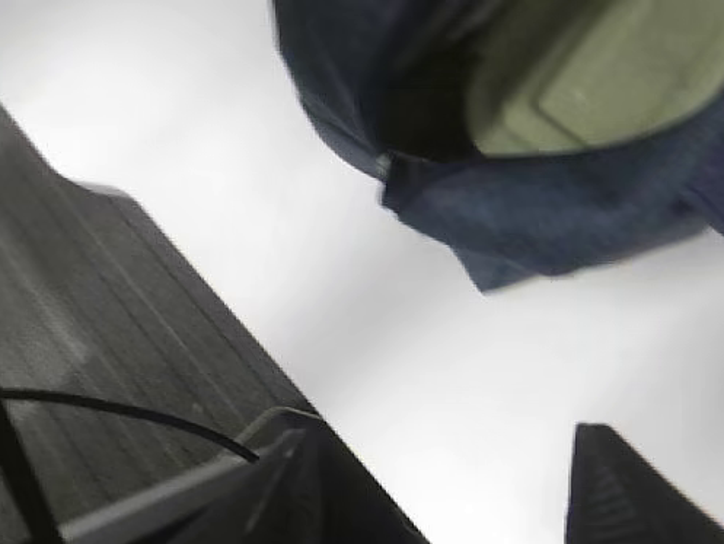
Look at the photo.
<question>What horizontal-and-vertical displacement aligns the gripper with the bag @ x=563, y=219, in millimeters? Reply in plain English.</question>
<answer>For the TCP to aim directly at the bag @ x=563, y=219, the required in-plane correction is 31 mm to the right and 24 mm up.</answer>
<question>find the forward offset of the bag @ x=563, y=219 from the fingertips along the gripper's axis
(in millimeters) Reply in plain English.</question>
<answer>For the fingertips to be even with the bag @ x=563, y=219, the arm must advance 70 mm.</answer>
